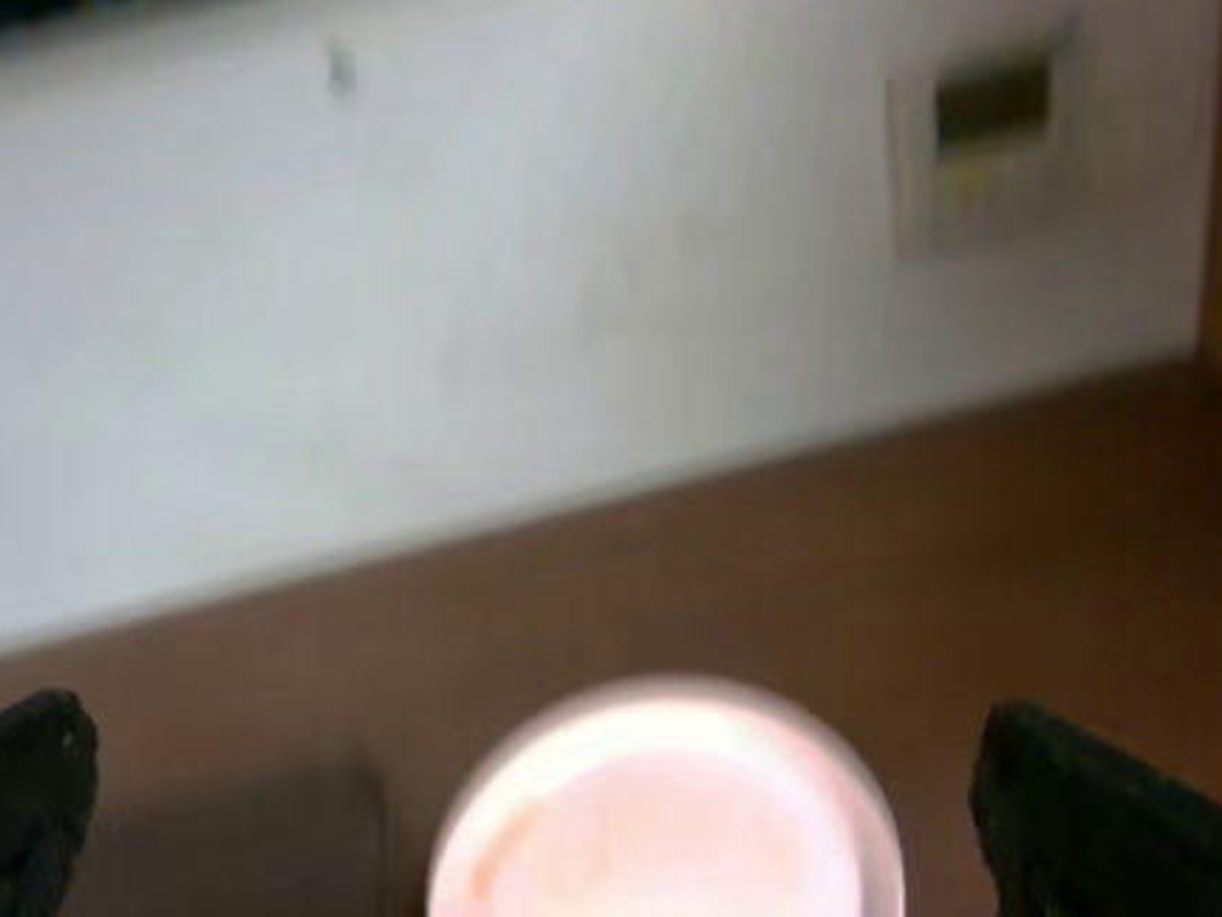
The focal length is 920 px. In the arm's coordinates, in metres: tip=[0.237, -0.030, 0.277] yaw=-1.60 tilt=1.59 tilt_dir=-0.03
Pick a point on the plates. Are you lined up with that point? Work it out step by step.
Plates: at (666, 810)
Where the gripper would land, going straight down: below the picture
Error right in the picture ≈ 0.000 m
Error up in the picture ≈ 0.243 m
Picture right, in the arm's axes = (cos(yaw), sin(yaw)) = (cos(-1.60), sin(-1.60)) = (-0.029, -1.000)
Picture up, in the arm's axes = (-sin(yaw), cos(yaw)) = (1.000, -0.029)
Move = error right × picture right + error up × picture up = 0.000 × (-0.029, -1.000) + 0.243 × (1.000, -0.029) = (0.243, -0.007) m
Target = tip + move = (0.237, -0.030) + (0.243, -0.007) = (0.480, -0.037) m
Length of the move = √(0.243² + (-0.007)²) = 0.243 m
Lined up (within 0.02 m)? 0.243 ≥ 0.02, so no
